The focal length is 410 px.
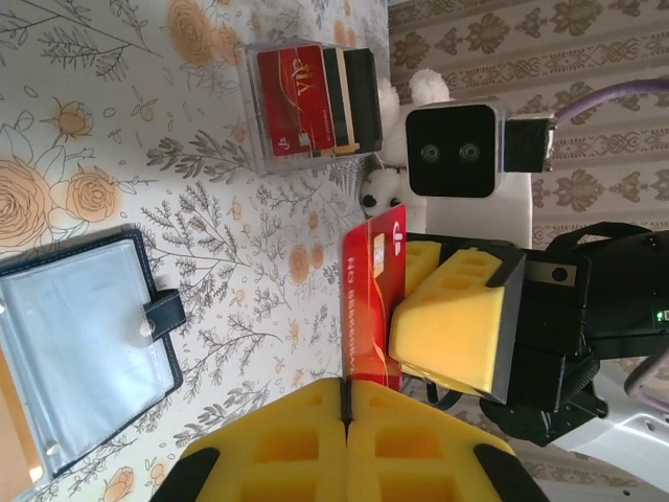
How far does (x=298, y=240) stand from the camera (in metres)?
0.411

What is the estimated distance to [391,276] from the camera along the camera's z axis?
0.386 feet

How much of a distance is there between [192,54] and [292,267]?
20.1 cm

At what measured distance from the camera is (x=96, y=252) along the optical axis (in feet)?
0.680

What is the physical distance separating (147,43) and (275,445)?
0.262 metres

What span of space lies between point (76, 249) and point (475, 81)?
27.35 inches

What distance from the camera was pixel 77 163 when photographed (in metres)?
0.208

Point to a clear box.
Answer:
(308, 98)

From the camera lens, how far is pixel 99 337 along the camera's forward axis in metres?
0.205

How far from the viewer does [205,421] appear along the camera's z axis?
0.944 ft

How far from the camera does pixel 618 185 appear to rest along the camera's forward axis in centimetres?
62.2

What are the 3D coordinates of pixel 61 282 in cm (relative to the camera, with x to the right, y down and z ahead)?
(-13.1, 1.5, 19.0)

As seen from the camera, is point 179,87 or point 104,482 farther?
point 179,87

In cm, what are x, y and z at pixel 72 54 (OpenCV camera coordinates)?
(-13.5, -10.0, 20.6)

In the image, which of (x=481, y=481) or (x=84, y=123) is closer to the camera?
(x=481, y=481)

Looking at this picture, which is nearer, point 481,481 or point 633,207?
point 481,481

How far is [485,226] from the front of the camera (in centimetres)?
19.3
